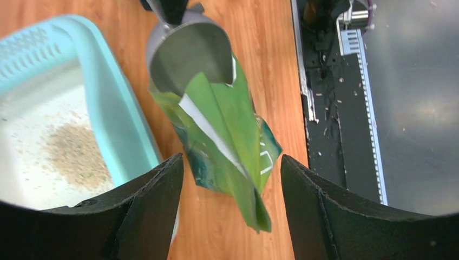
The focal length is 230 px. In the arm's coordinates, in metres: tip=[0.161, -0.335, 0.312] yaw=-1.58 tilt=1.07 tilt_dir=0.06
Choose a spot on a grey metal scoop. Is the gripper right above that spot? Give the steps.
Grey metal scoop: at (188, 45)
Where the gripper would land: (251, 169)
Error right in the picture ≈ -0.040 m
Error up in the picture ≈ 0.094 m
Picture right, in the arm's axes = (cos(yaw), sin(yaw)) = (cos(-1.58), sin(-1.58)) = (-0.009, -1.000)
Picture up, in the arm's axes = (-sin(yaw), cos(yaw)) = (1.000, -0.009)
Move = error right × picture right + error up × picture up = -0.040 × (-0.009, -1.000) + 0.094 × (1.000, -0.009) = (0.094, 0.039) m
New position = tip + move = (0.161, -0.335) + (0.094, 0.039) = (0.255, -0.296) m
Length of the move = √(0.094² + 0.039²) = 0.102 m
Lined up (within 0.02 m)? 0.102 ≥ 0.02, so no
